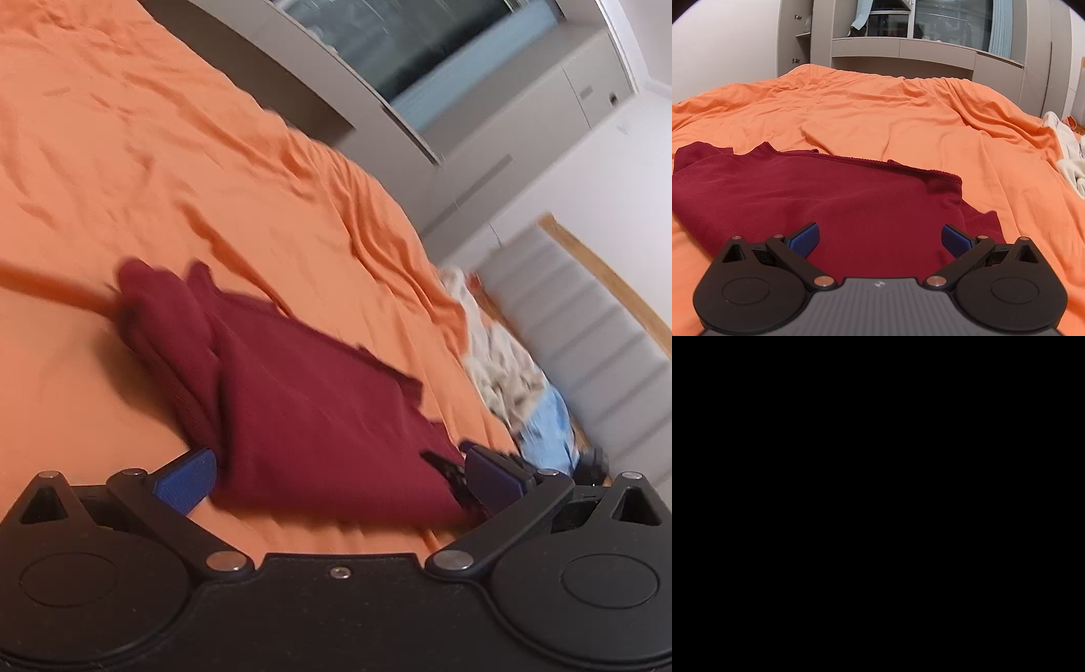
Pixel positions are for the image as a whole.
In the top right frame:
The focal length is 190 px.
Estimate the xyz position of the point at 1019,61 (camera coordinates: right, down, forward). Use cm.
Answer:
(130.3, -110.7, 117.3)

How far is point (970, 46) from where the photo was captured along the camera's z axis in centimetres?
180.7

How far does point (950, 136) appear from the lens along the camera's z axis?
0.490 meters

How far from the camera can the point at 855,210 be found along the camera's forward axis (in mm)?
212

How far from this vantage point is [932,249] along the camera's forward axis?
180mm

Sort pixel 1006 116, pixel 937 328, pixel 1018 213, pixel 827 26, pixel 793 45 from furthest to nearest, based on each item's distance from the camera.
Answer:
1. pixel 793 45
2. pixel 827 26
3. pixel 1006 116
4. pixel 1018 213
5. pixel 937 328

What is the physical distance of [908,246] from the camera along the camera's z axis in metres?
0.178

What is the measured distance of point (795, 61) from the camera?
1771 mm

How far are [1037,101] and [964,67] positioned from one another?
763 millimetres

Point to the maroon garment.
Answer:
(817, 199)

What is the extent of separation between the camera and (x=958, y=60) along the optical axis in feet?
4.317

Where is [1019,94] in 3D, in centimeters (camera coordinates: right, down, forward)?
(123.2, -75.8, 125.5)

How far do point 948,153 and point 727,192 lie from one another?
16.62 inches

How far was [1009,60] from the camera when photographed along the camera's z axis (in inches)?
44.86

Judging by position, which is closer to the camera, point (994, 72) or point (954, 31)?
point (994, 72)

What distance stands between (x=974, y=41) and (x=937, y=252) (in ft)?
8.743

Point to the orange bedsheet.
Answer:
(905,121)

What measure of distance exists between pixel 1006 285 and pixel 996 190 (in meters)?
0.302

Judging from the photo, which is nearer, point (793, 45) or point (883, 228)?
point (883, 228)
